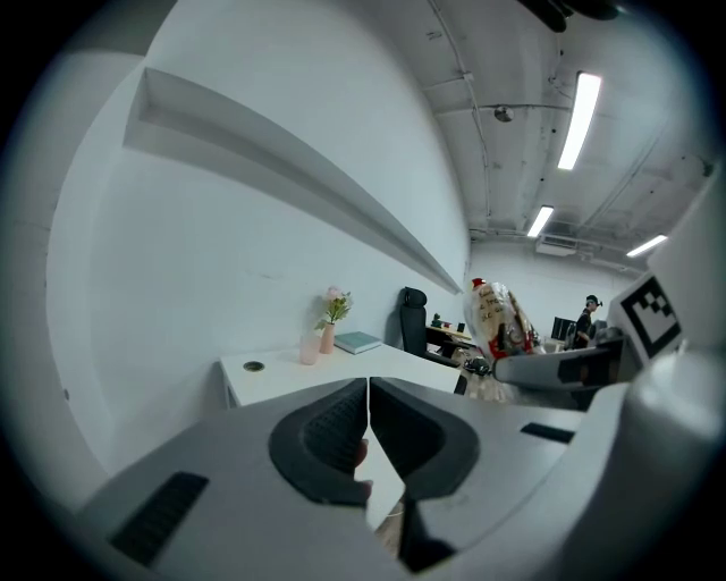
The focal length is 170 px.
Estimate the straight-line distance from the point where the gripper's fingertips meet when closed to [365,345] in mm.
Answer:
763

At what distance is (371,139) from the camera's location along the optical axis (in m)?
0.664

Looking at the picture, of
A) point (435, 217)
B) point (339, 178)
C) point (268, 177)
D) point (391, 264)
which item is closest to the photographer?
point (268, 177)

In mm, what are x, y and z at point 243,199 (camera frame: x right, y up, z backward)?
(-407, 308, -462)

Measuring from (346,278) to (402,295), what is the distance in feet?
2.431

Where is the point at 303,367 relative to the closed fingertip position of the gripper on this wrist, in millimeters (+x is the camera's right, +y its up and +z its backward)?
(-222, -214, -441)

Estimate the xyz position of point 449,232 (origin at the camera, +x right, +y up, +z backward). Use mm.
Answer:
(1119, 776, -2055)

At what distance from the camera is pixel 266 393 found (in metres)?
0.366

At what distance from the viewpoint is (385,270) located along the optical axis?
121.8cm

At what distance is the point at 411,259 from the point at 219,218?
4.757 feet

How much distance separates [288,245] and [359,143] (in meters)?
0.540

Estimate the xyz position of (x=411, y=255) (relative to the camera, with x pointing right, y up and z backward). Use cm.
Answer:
(43.3, 32.7, -154.8)

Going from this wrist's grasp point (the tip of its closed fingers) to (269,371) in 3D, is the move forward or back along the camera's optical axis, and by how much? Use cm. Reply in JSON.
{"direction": "forward", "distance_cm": 35.7}

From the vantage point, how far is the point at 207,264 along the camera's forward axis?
412 mm

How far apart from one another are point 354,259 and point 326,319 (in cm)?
36.4

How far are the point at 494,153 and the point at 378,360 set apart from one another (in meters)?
3.234

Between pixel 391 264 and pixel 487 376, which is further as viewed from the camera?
pixel 487 376

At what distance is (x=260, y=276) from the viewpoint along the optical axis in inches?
22.00

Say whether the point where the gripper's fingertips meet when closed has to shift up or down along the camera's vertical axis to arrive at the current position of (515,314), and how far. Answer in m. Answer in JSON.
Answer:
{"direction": "up", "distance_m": 0.026}

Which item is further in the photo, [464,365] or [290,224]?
[464,365]

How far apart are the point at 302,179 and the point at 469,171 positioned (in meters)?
2.826

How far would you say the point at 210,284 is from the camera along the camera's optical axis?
427 millimetres

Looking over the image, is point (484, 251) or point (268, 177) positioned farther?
point (484, 251)

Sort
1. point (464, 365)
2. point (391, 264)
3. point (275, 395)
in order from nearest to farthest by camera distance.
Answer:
point (275, 395)
point (391, 264)
point (464, 365)

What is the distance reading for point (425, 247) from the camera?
138.2cm

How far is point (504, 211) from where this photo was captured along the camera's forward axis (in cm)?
299.9

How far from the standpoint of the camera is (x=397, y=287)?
1.408m
